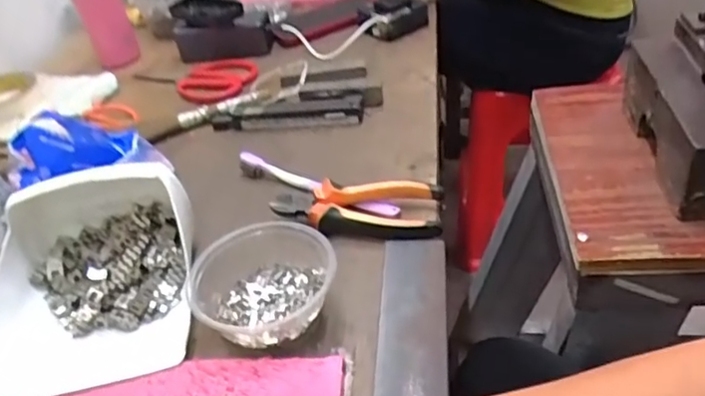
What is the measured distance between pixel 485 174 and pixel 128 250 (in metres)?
1.050

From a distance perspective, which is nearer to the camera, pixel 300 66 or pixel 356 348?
pixel 356 348

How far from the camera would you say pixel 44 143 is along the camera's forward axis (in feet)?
1.924

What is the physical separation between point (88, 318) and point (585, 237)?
1.382 ft

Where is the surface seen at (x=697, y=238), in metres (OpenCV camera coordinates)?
(0.297, 0.035, 0.526)

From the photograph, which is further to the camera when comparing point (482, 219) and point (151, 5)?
point (482, 219)

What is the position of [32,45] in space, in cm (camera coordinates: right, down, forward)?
(-52.4, -25.0, 100.0)

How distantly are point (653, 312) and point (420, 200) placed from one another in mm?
238

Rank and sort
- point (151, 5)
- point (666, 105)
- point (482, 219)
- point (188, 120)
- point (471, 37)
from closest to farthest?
point (666, 105) → point (188, 120) → point (151, 5) → point (471, 37) → point (482, 219)

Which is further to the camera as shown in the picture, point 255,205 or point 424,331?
point 255,205

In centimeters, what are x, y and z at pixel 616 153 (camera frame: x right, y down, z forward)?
(27.3, -4.6, 63.1)

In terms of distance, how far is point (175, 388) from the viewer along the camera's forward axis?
1.386ft

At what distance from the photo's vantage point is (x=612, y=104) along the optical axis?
2.335 feet

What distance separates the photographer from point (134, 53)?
908 millimetres

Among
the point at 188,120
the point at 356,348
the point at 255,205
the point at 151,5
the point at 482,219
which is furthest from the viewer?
the point at 482,219

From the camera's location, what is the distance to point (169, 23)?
3.038 ft

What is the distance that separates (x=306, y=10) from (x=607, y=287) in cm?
61.1

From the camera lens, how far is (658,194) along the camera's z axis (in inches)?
22.75

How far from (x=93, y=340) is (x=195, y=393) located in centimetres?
10.9

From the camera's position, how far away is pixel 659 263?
1.715 feet

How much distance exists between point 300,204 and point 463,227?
104.9 centimetres

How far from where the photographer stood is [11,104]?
0.766 metres

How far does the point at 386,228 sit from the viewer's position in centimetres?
51.9
